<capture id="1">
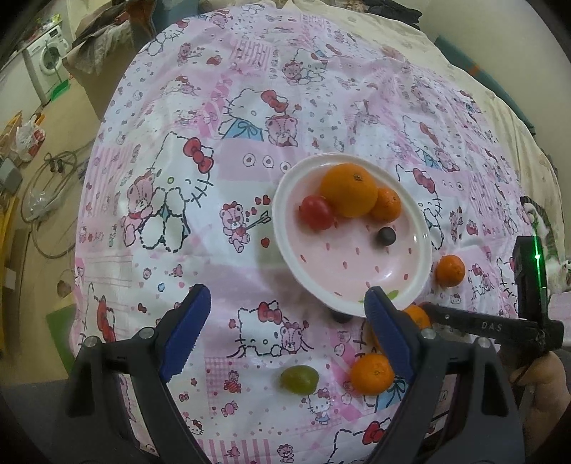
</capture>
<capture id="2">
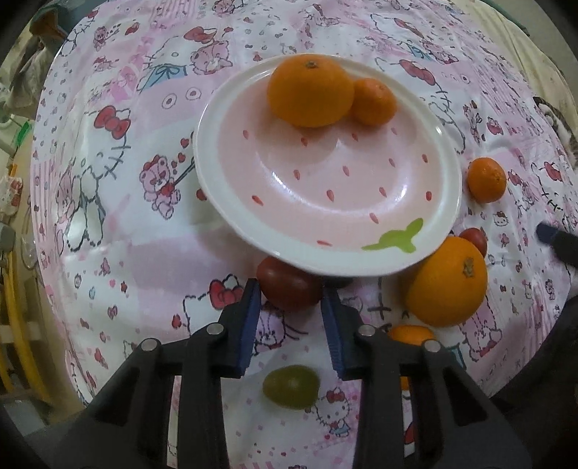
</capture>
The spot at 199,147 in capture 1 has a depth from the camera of 22.5 centimeters.
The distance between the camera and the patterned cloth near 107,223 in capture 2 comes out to 11.6 centimeters.
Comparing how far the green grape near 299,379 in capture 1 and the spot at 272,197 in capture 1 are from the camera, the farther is the spot at 272,197 in capture 1.
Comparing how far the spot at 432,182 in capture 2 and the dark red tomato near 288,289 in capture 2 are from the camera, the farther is the spot at 432,182 in capture 2.
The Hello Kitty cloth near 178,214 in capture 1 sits 18.6 centimeters from the camera.
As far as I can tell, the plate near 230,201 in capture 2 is 11.8 centimeters from the camera.
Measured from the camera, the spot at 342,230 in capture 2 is 13.8 centimeters away.
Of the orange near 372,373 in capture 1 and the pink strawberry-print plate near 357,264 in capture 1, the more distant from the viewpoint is the pink strawberry-print plate.
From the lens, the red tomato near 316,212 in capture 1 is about 21.9 centimeters away.
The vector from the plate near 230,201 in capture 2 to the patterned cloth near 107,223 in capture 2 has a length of 9.3 centimeters.
